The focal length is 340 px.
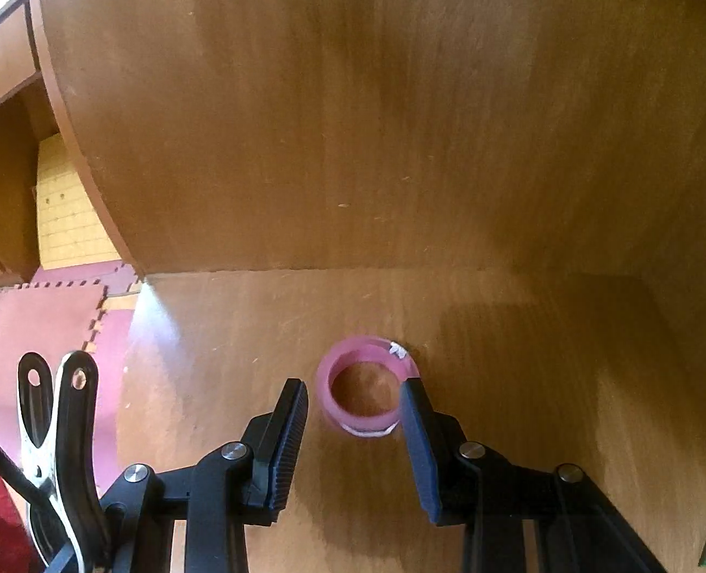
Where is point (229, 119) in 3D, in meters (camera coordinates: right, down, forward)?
(-0.053, -0.072, 0.124)

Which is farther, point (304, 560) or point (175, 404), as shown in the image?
point (175, 404)

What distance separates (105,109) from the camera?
0.108 m

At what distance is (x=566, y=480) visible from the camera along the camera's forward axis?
6.2 centimetres

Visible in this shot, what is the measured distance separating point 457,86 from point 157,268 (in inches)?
7.80

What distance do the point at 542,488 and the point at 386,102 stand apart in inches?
5.65

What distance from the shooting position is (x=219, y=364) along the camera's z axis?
15.8cm

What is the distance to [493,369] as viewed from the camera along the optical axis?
160 millimetres

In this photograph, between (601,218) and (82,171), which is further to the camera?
(601,218)

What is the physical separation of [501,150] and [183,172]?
0.498 feet

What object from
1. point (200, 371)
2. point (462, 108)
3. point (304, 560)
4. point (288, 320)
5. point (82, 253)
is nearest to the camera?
point (304, 560)

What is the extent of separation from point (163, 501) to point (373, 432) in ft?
0.313

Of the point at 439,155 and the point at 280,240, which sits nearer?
the point at 439,155

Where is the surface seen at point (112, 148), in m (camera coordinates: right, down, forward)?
(-0.119, -0.070, 0.124)

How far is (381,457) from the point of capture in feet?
0.432

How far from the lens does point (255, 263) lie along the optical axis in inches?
7.59

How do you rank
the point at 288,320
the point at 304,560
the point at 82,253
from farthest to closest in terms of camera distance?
the point at 82,253 → the point at 288,320 → the point at 304,560

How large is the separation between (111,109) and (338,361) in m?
0.164

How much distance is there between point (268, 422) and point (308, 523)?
2.35 inches

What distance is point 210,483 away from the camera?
0.065 metres

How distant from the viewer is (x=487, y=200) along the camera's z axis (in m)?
0.161

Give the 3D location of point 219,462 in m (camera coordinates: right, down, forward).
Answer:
(-0.034, 0.044, 0.072)

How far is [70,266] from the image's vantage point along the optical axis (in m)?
0.819
